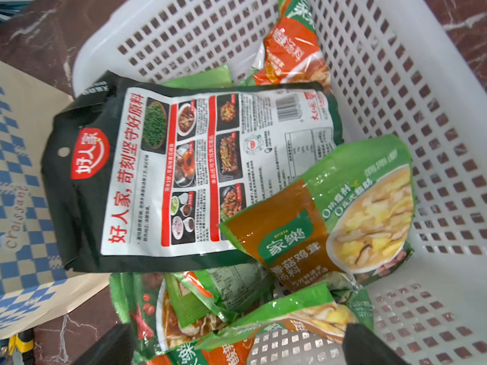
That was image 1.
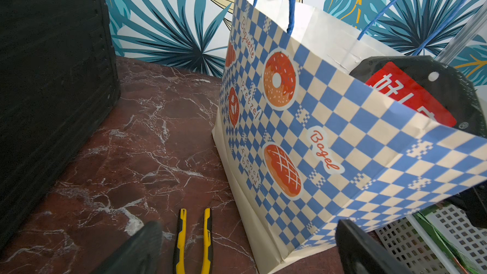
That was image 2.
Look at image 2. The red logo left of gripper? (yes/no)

No

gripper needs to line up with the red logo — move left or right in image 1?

Left

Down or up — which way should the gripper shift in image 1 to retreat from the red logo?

Down

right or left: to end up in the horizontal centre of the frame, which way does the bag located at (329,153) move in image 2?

Left

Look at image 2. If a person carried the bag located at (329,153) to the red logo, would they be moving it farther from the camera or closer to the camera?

Farther

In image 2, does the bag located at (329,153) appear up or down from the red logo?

Down

